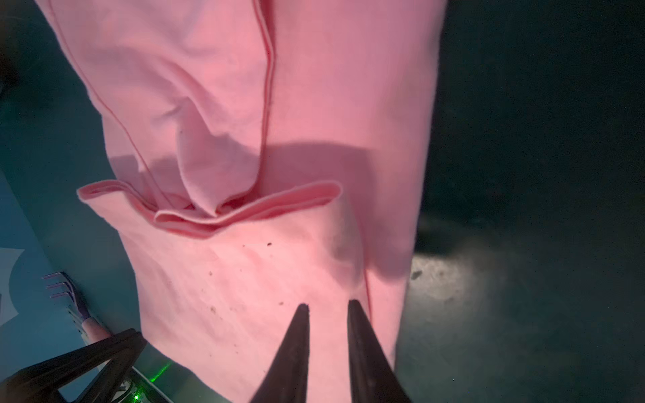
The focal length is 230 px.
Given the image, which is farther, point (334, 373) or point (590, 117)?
point (334, 373)

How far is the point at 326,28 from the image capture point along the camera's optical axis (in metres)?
0.080

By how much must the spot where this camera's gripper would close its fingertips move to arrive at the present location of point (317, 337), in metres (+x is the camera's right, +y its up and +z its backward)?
(-0.002, -0.030, -0.038)

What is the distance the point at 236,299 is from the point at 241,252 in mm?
45

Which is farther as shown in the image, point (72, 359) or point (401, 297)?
point (72, 359)

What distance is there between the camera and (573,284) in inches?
3.04

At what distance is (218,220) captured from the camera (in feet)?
0.361

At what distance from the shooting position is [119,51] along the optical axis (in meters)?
0.124

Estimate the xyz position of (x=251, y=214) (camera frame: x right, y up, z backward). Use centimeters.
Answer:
(-3.3, -1.0, -10.4)

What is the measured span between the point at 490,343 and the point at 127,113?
22.0 cm

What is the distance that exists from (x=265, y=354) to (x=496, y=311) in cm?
14.7

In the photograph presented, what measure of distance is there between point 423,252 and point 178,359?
0.258 m

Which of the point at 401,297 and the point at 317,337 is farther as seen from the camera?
the point at 317,337

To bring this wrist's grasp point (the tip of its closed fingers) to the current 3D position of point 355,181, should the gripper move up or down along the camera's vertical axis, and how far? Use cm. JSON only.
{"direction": "up", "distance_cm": 5.4}

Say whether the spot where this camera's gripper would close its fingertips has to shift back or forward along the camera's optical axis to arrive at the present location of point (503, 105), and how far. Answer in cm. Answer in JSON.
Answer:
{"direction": "back", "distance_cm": 2.4}

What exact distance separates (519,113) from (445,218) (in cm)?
4.0

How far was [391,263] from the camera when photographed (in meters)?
0.102

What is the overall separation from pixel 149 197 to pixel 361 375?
163 mm

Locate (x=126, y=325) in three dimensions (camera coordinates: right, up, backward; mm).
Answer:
(-295, -190, -340)

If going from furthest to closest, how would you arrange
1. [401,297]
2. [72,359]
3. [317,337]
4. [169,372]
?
1. [169,372]
2. [72,359]
3. [317,337]
4. [401,297]

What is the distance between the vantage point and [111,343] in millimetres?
200

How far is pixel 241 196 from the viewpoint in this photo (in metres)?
0.112

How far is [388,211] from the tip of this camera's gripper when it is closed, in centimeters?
5.1

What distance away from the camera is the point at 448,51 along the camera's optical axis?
2.83 inches

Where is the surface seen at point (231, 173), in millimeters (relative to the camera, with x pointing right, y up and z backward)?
(-44, 8, -110)

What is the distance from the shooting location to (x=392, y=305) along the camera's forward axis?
4.30 inches

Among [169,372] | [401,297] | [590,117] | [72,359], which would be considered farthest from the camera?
[169,372]
